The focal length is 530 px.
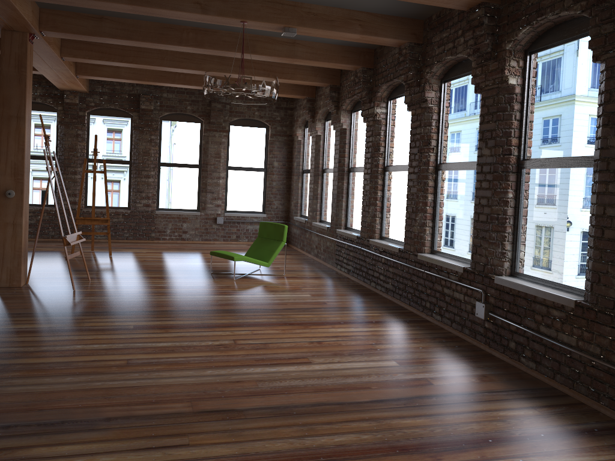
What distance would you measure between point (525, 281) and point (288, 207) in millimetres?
8125

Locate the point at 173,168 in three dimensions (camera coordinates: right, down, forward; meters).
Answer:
(-2.95, -0.82, 11.75)

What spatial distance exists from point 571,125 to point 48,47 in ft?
21.0

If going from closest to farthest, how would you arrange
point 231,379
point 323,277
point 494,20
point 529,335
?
point 231,379 → point 529,335 → point 494,20 → point 323,277

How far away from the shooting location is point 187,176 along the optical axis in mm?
11839

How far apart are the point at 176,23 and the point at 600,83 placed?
198 inches

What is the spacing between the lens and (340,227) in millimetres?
9038

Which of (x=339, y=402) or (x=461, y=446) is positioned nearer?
(x=461, y=446)

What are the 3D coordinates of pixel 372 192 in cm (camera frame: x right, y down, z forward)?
(93, -19, 764)

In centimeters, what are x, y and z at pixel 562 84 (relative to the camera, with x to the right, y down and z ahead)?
(207, -99, 431)

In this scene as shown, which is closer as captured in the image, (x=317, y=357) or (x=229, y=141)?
(x=317, y=357)

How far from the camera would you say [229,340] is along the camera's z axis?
475cm

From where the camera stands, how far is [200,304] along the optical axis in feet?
19.9

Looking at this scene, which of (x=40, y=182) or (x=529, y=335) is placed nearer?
(x=529, y=335)

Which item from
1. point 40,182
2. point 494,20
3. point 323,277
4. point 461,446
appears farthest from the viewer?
point 40,182

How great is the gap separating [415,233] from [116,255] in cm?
566

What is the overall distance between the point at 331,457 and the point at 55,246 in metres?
8.93

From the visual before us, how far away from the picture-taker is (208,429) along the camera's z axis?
3.05 m

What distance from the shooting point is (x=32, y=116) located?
10965mm

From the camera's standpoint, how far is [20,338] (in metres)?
4.52

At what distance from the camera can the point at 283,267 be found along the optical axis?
29.6 ft

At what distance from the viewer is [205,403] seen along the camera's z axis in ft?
11.1

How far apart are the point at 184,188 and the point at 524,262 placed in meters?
8.60
